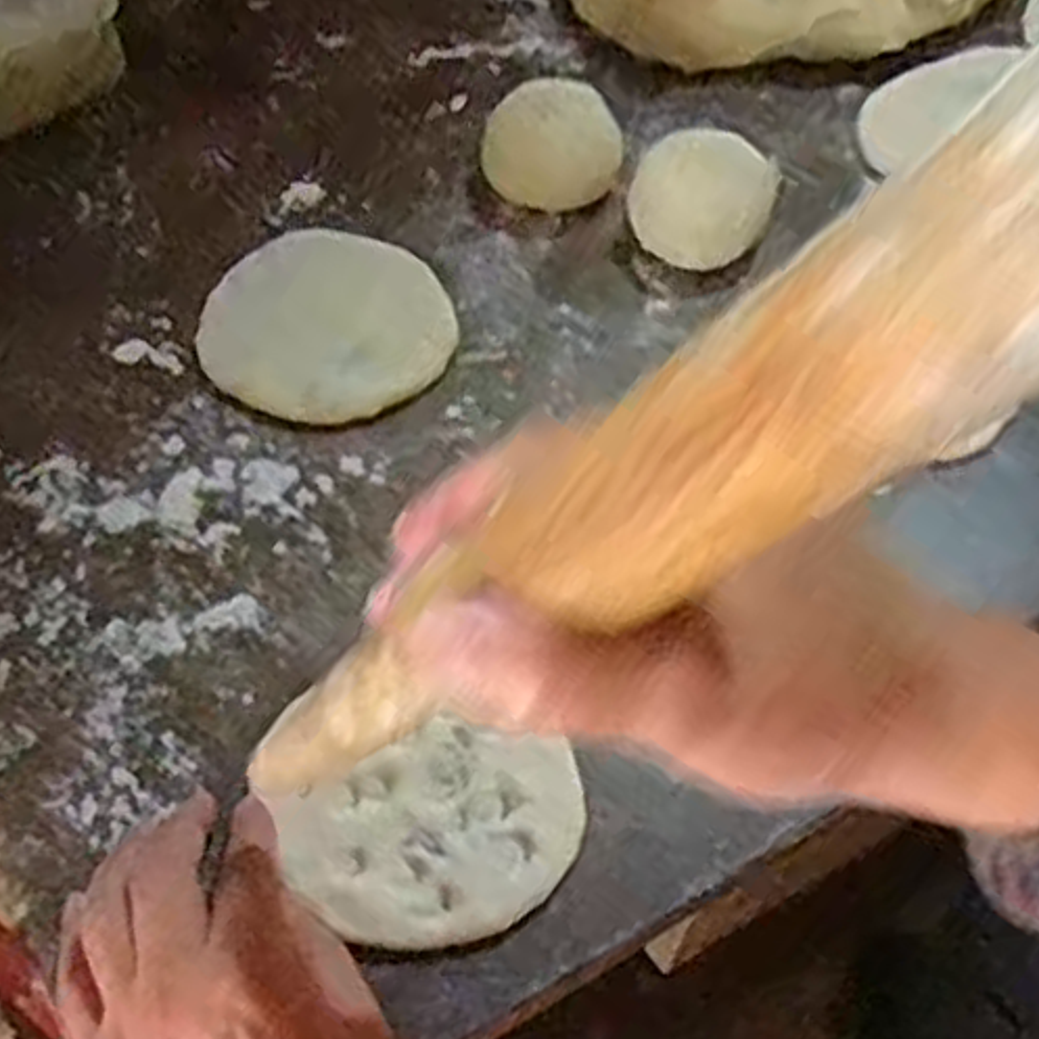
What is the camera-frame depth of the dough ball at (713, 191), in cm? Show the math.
Edges: (625, 196), (777, 196)
Actual span parallel to the image plane ~ 6.8 cm
Span in the image = 777 - 625 = 152 px
Focal length ~ 1260 px
Distance = focal length * actual span / span in the image = 1260 * 6.8 / 152 = 56.4 cm
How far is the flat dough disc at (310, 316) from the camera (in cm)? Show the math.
Edges: (194, 335), (459, 335)
Actual span parallel to the image plane ~ 11.6 cm
Span in the image = 459 - 194 = 265 px
Distance = focal length * actual span / span in the image = 1260 * 11.6 / 265 = 55.2 cm
